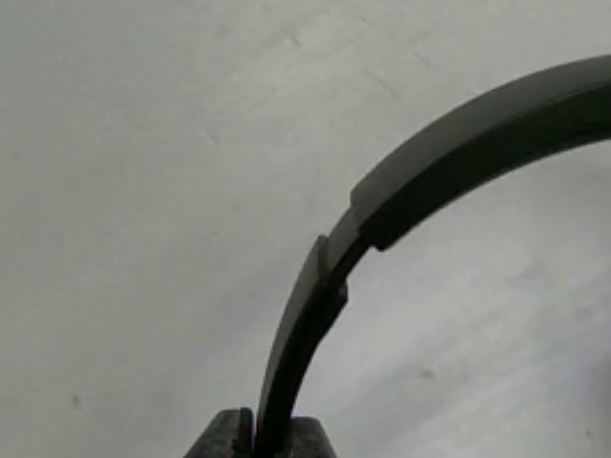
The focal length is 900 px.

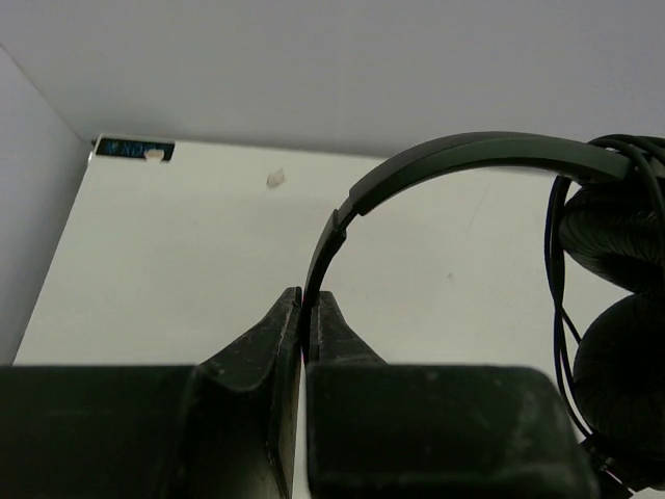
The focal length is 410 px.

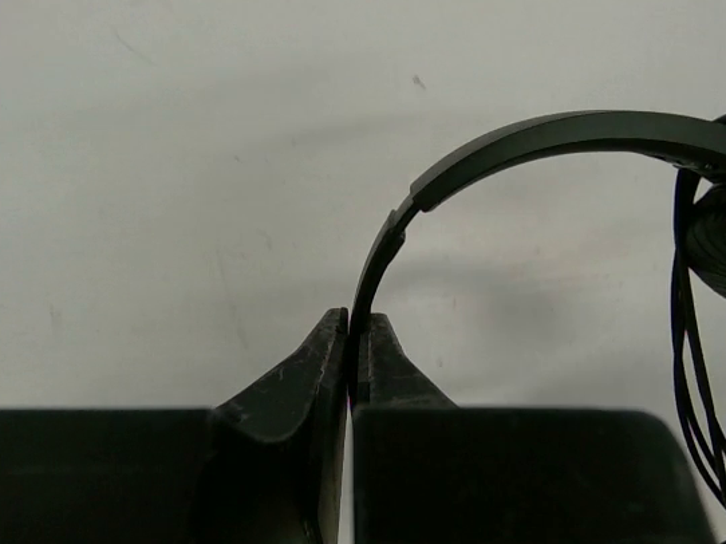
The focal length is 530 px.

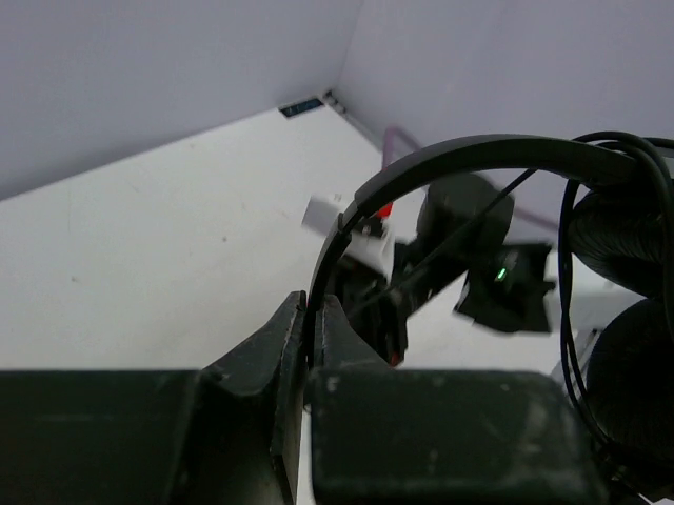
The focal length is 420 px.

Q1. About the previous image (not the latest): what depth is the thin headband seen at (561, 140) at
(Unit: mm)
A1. 106

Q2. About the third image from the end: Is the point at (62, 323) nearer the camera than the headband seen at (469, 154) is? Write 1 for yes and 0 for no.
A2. 0

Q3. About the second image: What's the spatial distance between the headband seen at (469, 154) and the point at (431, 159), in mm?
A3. 10

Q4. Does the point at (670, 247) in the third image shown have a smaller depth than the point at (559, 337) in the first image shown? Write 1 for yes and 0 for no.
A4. 0

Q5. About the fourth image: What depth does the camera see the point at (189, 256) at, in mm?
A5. 609

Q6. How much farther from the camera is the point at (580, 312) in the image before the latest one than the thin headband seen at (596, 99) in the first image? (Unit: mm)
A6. 202

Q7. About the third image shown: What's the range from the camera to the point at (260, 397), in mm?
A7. 87

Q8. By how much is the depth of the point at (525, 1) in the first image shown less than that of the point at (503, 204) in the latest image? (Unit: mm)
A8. 93

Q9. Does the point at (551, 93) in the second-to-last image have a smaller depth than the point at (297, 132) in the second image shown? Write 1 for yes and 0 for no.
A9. 1

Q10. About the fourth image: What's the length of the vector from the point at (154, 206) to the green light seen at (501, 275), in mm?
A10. 517

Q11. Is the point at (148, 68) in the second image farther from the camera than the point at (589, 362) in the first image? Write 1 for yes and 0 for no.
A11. 1

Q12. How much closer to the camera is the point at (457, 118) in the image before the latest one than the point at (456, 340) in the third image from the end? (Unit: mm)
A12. 150

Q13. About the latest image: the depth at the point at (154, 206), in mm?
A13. 641

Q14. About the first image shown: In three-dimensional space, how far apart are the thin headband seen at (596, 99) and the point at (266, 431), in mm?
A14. 61

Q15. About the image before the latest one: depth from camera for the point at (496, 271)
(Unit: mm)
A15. 316

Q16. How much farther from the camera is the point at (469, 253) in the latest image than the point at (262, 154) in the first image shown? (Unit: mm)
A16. 111

